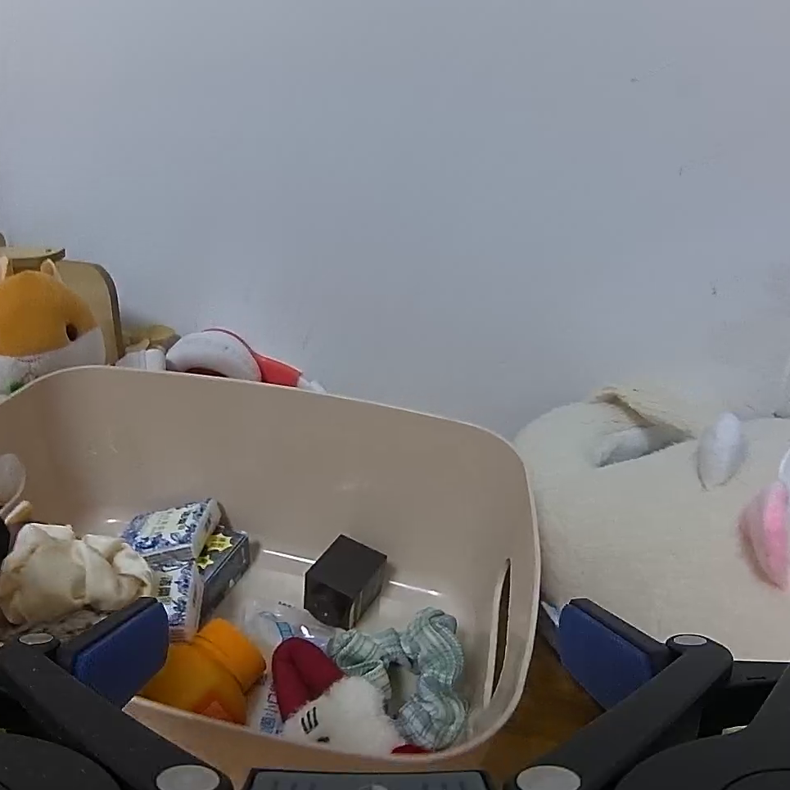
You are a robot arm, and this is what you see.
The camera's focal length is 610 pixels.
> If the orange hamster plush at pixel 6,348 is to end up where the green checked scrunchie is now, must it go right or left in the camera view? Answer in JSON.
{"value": "right"}
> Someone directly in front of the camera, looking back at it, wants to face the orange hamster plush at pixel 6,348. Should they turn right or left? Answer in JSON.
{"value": "right"}
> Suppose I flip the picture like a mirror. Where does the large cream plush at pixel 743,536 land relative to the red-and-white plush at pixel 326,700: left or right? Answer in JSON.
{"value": "left"}
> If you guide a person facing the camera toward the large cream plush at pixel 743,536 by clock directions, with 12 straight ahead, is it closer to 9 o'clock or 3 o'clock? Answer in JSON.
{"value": "9 o'clock"}
